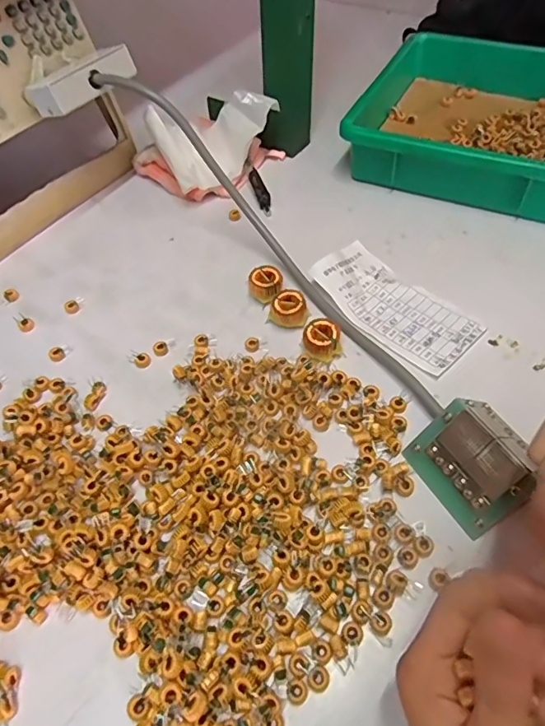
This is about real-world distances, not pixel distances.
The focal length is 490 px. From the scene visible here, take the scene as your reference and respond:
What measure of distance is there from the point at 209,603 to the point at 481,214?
41.5 centimetres

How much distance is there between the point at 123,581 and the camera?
0.925 ft

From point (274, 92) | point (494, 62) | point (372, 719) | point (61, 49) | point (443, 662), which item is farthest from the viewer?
point (494, 62)

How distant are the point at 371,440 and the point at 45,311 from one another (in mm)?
300

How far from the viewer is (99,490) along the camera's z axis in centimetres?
31.7

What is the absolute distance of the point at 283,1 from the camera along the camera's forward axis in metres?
0.452

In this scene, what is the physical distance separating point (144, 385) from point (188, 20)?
2.649ft

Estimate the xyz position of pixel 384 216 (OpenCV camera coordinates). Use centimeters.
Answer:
(11.0, -14.3, 47.9)

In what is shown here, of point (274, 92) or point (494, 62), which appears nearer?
point (274, 92)

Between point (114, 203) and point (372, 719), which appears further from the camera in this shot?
point (114, 203)

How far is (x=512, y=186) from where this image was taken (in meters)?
0.440

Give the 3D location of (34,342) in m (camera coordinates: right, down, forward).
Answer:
(-0.198, -0.017, 0.409)

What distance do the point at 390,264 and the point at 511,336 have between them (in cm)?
11.9

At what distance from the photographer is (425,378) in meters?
0.363

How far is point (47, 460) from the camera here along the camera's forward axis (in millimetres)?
331

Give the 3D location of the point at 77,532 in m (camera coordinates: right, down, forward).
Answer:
(-0.117, 0.102, 0.295)

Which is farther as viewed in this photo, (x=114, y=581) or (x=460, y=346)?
(x=460, y=346)

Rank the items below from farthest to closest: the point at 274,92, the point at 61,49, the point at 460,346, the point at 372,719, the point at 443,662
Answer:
the point at 274,92
the point at 61,49
the point at 460,346
the point at 372,719
the point at 443,662

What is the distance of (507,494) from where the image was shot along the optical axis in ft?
0.931

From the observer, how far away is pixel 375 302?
41.3 cm

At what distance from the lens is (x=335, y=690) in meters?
0.252

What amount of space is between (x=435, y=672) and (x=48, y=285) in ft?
1.374

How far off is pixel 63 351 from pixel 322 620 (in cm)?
28.0
